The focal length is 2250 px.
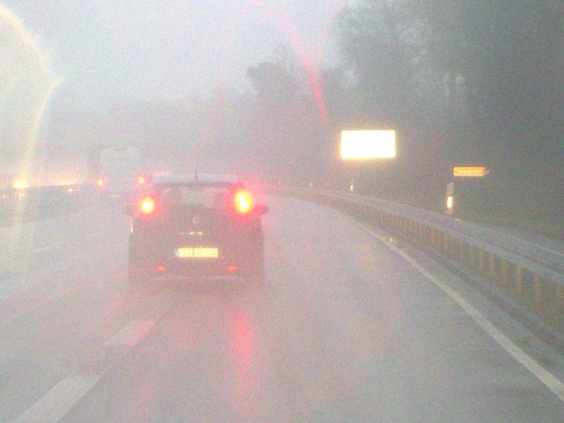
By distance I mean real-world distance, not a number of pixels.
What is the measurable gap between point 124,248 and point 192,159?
4.23 ft

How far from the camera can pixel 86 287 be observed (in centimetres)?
2605

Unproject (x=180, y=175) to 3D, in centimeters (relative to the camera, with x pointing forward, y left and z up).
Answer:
(2618, 119, 42)

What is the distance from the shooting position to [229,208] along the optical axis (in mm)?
26126

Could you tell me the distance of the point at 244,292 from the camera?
1032 inches

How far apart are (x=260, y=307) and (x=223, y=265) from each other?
65 cm

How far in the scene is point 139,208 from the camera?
26189mm

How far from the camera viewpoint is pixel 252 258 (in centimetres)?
2615

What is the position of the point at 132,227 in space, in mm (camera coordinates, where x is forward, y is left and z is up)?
(26197, 1739, -183)

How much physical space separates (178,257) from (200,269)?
0.30 metres

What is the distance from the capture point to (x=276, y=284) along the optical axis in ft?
85.5

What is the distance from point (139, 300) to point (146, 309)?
0.50ft

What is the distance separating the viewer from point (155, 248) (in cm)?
2617

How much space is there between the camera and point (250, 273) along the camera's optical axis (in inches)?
1031

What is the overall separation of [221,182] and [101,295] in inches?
76.3

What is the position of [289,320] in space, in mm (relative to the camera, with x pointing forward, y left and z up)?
(26226, -91, -1263)

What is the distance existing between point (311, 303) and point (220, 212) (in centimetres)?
149

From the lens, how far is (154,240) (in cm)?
2606
